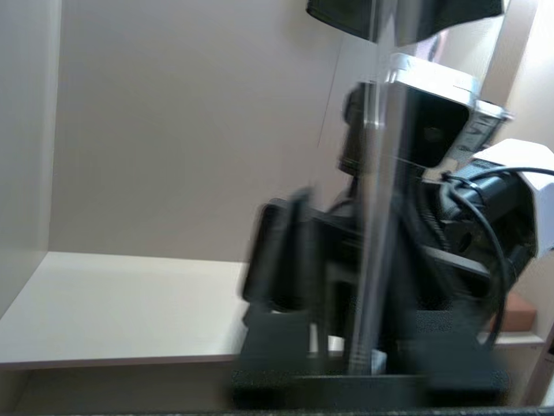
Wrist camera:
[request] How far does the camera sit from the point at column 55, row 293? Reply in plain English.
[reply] 927 millimetres or so.
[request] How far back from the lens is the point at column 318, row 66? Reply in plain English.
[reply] 1130 millimetres or so.
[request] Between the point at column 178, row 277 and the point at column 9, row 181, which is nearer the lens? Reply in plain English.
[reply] Looks like the point at column 9, row 181.
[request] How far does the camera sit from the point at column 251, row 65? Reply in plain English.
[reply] 1084 millimetres, roughly.
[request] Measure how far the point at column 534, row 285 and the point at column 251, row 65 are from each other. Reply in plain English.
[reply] About 1130 millimetres.
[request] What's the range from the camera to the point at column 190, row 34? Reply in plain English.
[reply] Estimated at 1023 millimetres.
